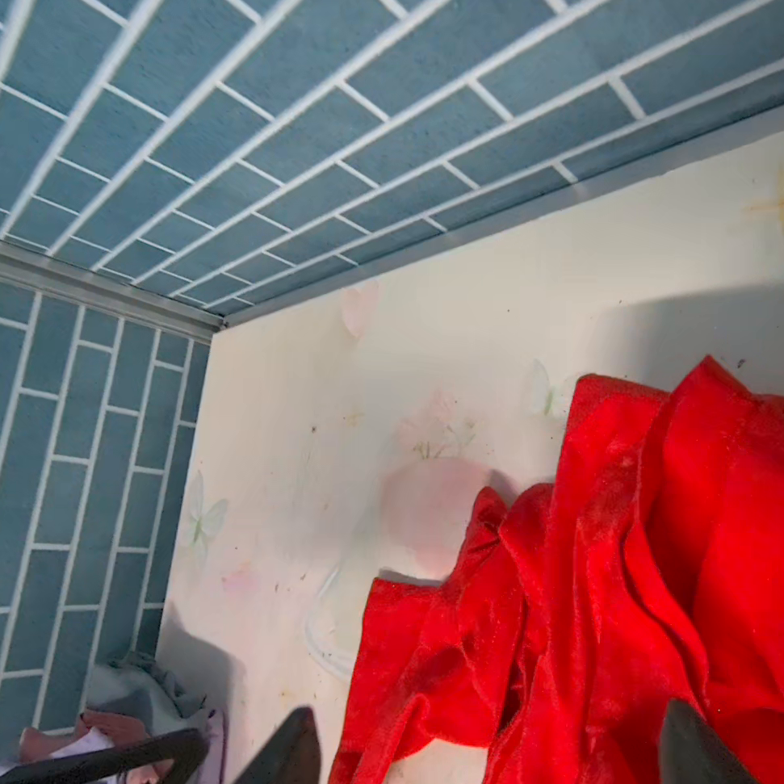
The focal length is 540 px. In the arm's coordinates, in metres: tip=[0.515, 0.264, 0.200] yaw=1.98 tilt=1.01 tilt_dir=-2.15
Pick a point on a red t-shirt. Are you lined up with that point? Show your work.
Red t-shirt: at (700, 584)
Where the gripper would land if lowered straight down: (705, 670)
Offset right in the image ≈ 0.002 m
Offset up in the image ≈ 0.025 m
Image right, in the arm's axes = (cos(yaw), sin(yaw)) = (cos(1.98), sin(1.98)) = (-0.398, 0.917)
Image up, in the arm's axes = (-sin(yaw), cos(yaw)) = (-0.917, -0.398)
Move = offset right × image right + offset up × image up = 0.002 × (-0.398, 0.917) + 0.025 × (-0.917, -0.398) = (-0.024, -0.008) m
Target = tip + move = (0.515, 0.264) + (-0.024, -0.008) = (0.491, 0.256) m
Length of the move = √((-0.024)² + (-0.008)²) = 0.025 m
Lined up (within 0.02 m)? 0.025 ≥ 0.02, so no
